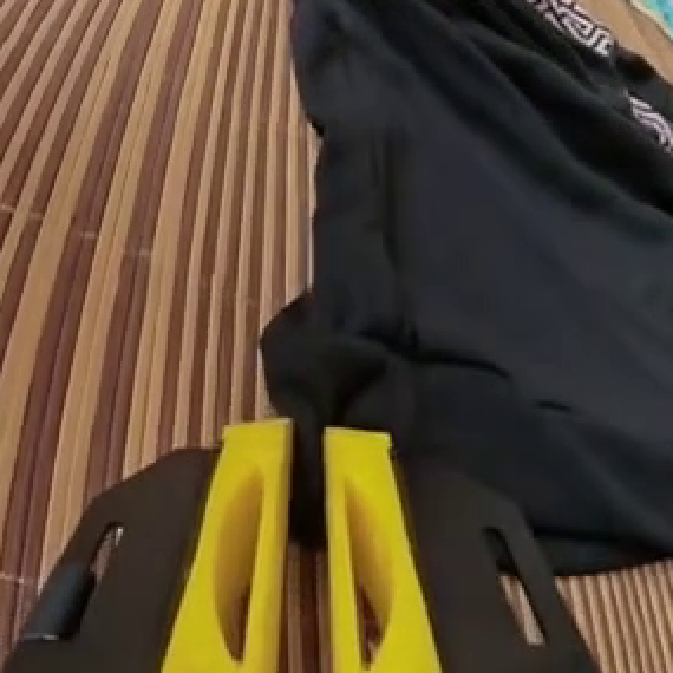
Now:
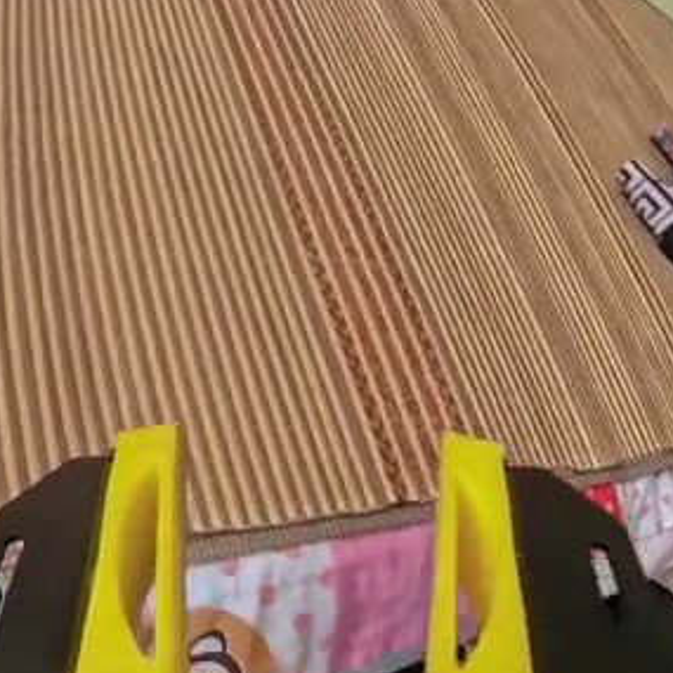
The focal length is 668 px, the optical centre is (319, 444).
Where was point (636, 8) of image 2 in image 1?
out of view
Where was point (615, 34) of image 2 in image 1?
out of view
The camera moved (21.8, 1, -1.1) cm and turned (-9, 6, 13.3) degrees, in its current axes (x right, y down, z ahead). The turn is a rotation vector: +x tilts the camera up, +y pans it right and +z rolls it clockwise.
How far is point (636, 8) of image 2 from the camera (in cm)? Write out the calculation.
Same point in image 1: out of view, so can't triangulate
Estimated depth ≈ 104.5 cm
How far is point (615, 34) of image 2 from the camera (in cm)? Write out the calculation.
Same point in image 1: out of view, so can't triangulate
Estimated depth ≈ 90.7 cm
